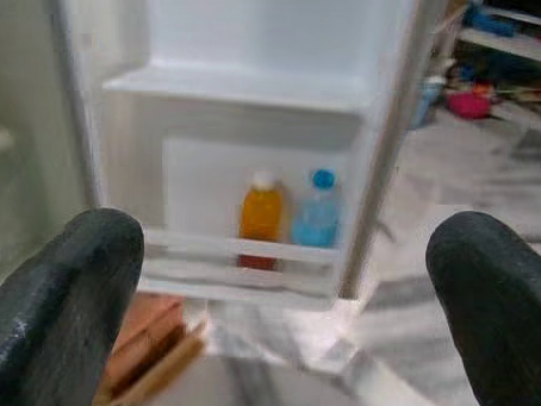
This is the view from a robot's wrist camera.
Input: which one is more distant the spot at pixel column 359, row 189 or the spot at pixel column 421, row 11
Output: The spot at pixel column 359, row 189
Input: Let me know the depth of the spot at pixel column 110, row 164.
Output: 63.3 cm
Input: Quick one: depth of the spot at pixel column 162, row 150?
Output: 65.5 cm
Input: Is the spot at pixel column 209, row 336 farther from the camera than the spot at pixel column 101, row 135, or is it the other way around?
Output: The spot at pixel column 209, row 336
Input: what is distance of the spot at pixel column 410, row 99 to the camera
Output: 53.8 cm
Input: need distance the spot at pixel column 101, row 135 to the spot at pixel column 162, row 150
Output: 8.7 cm
